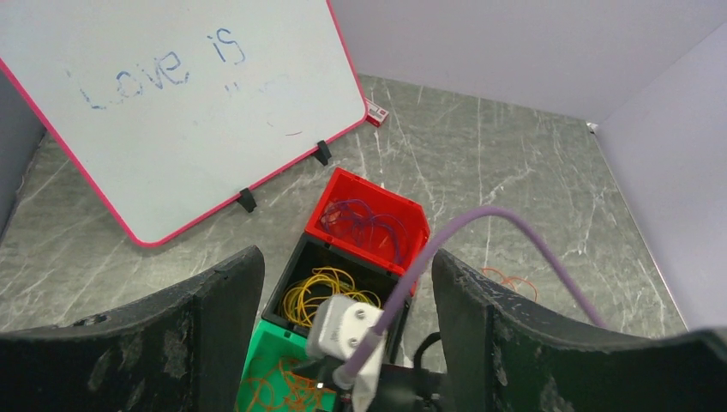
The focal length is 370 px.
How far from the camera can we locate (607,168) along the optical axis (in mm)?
891

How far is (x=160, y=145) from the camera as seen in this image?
464 mm

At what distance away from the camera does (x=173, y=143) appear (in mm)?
473

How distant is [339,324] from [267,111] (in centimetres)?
40.2

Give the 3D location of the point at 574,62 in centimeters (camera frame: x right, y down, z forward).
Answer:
(46.7, -32.1, 80.6)

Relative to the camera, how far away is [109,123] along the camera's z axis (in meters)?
0.428

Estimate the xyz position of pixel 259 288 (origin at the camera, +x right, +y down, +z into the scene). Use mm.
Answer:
(-40, 31, 142)

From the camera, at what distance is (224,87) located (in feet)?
1.651

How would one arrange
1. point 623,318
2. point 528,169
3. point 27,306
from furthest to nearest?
point 528,169, point 623,318, point 27,306

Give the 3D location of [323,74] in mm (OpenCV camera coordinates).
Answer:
(-63, -216, 596)

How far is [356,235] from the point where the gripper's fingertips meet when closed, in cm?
43.7

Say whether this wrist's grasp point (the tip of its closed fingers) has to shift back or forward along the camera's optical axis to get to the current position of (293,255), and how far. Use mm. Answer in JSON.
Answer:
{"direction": "forward", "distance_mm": 309}

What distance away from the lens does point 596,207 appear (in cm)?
80.6

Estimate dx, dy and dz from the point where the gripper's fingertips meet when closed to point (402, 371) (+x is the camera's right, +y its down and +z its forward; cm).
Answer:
(3.8, 11.2, 14.4)

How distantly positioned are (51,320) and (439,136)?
677 mm

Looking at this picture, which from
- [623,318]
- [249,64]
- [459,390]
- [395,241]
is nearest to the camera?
[459,390]

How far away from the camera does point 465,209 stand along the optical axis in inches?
27.00

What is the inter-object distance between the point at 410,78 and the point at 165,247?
595mm

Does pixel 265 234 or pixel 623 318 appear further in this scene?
pixel 623 318

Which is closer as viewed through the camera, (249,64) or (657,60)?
(249,64)

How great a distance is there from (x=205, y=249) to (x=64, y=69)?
0.257m

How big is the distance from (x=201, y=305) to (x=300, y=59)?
1.781 feet

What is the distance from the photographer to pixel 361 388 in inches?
9.82

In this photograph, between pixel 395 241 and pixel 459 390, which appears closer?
pixel 459 390

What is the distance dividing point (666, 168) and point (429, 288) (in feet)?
2.177

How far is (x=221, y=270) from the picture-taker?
11.0 cm

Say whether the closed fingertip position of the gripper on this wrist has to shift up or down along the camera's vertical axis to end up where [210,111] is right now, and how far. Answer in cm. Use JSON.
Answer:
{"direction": "up", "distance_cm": 14.8}
